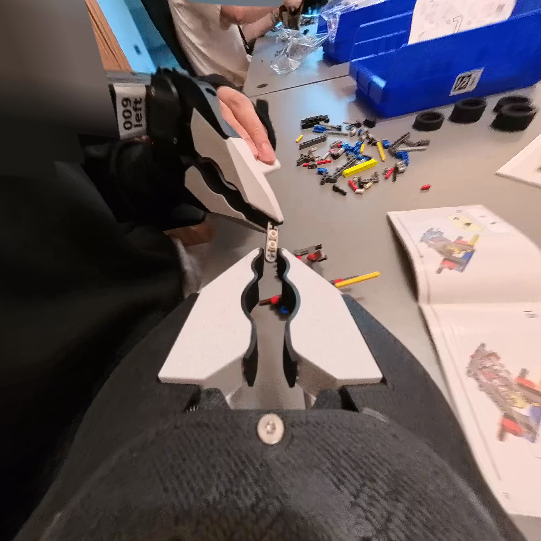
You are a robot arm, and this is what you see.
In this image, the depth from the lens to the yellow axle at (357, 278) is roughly 207 mm.
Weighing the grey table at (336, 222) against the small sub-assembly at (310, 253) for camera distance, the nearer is the small sub-assembly.
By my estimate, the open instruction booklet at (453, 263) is 211 mm from the camera.
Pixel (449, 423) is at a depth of 54 mm.
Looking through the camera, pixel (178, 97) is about 169 mm away.
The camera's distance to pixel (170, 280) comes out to 288 mm.
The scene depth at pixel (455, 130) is 368 mm.
